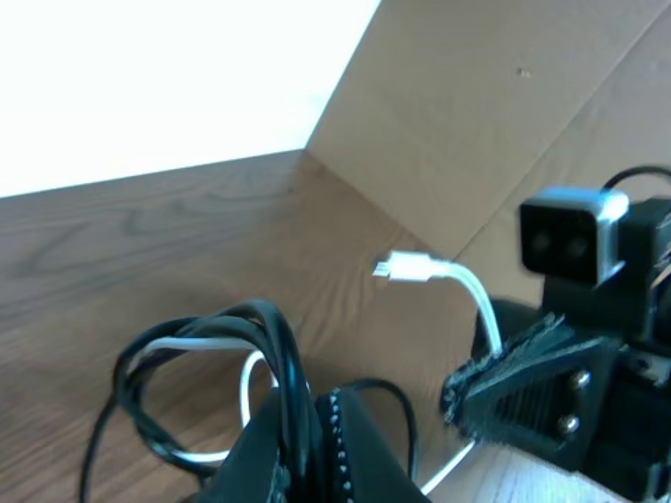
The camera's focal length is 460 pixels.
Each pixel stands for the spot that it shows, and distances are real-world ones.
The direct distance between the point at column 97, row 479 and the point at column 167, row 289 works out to 21.4cm.
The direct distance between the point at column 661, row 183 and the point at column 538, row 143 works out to 19.6cm.
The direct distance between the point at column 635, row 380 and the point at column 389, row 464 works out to 19.0cm.
